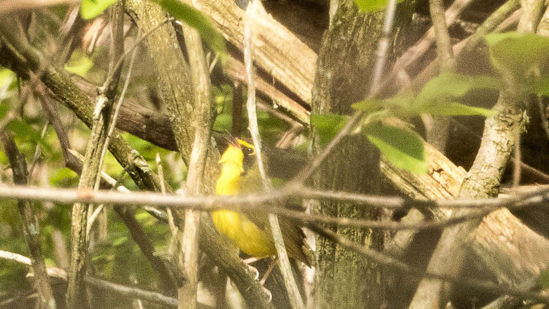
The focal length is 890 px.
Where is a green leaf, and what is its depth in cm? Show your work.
Pixel: (442, 96)
Edges: (364, 104), (500, 84)
Apparent size = √((500 - 364)² + (104 - 84)²) = 137 px
Real size ≈ 7.0 cm
Distance from the camera = focal length × real size / apparent size = 890 × 7.0 / 137 = 45.5 cm
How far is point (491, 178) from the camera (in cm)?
63.0
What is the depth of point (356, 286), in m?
0.663
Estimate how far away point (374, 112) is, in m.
0.468
